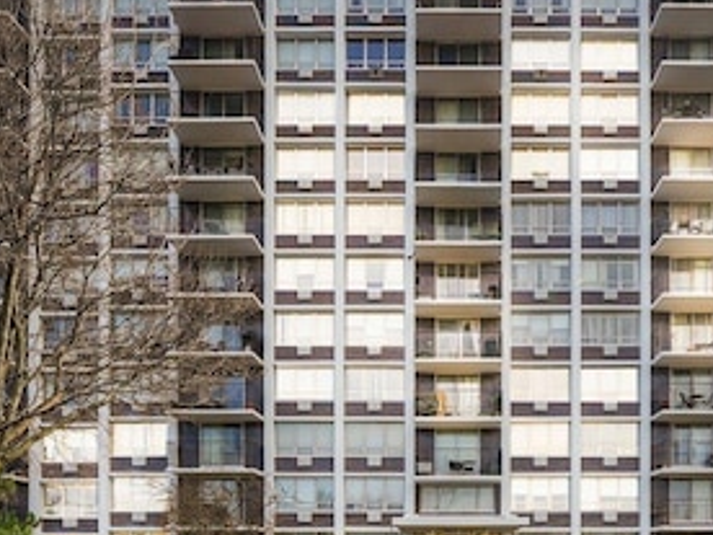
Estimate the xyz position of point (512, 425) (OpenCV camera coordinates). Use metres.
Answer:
(7.44, 7.54, 42.72)

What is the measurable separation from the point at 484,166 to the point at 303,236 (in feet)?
31.7

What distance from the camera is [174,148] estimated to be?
141 feet

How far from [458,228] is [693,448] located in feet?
50.7

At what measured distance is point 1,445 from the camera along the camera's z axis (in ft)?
47.5

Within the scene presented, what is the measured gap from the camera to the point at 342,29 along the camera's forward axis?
45297 mm

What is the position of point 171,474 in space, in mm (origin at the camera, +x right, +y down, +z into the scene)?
(-8624, 9675, 41721)

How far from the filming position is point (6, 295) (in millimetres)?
14253

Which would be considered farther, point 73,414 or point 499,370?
point 499,370

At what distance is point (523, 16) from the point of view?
4557cm

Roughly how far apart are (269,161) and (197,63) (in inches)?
221

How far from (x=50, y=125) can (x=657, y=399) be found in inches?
1432

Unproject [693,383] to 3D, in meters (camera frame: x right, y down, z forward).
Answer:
(16.36, 5.68, 43.70)

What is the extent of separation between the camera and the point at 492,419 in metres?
42.3

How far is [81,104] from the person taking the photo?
46.8 ft

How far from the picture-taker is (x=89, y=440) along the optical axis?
138 ft

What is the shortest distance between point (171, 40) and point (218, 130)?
5164 millimetres

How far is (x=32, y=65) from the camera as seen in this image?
14.3 metres

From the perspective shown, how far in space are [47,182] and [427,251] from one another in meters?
31.4

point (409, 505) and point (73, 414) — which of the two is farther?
point (409, 505)

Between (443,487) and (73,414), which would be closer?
(73,414)
